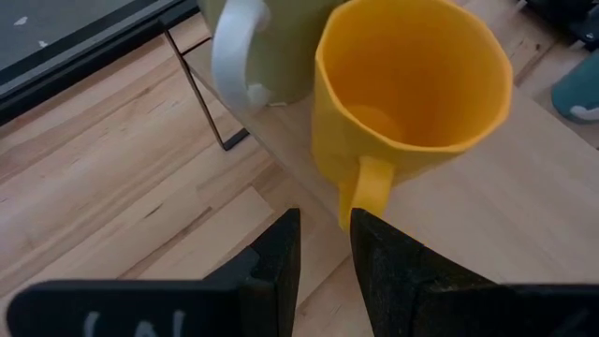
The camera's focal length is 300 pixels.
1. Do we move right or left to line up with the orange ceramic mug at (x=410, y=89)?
right
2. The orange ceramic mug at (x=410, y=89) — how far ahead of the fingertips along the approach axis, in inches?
3.9
